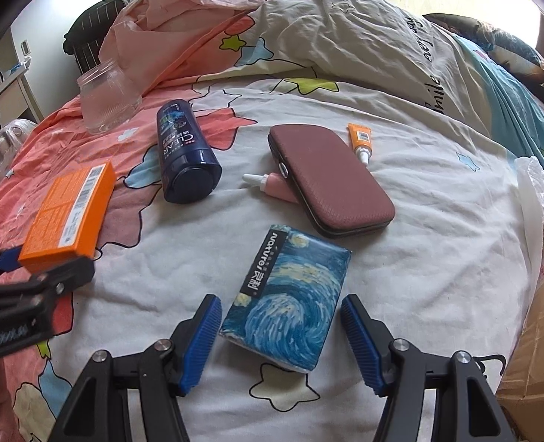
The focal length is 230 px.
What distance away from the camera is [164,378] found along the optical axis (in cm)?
5.5

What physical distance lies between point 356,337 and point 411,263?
0.215 ft

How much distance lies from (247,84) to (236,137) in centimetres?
13.0

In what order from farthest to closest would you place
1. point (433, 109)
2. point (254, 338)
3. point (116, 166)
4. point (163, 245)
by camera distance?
point (433, 109) > point (116, 166) > point (163, 245) > point (254, 338)

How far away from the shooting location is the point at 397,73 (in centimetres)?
21.3

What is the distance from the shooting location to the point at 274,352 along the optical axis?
8.3cm

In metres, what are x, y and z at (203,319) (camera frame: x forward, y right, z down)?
(0.091, -0.031, 0.043)

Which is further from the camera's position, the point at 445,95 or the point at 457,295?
the point at 445,95

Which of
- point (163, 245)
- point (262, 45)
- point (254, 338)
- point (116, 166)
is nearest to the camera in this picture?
point (254, 338)

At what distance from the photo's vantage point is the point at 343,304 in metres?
0.105

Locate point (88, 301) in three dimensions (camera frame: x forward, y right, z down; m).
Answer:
(0.117, -0.132, 0.052)

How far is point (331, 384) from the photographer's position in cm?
8.7

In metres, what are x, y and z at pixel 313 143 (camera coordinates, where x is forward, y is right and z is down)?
(0.158, 0.029, -0.056)

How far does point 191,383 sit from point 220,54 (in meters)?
0.383

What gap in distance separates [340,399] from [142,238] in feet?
0.514

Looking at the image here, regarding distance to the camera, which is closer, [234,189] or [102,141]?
[234,189]

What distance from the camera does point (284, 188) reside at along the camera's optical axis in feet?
0.482

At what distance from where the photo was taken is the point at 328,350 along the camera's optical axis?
97 millimetres

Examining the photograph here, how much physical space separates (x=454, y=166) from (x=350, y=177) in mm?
140

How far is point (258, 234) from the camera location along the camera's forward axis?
0.456 feet

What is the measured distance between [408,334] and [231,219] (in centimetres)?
12.7

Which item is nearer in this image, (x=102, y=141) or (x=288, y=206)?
(x=288, y=206)

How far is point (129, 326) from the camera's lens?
108mm
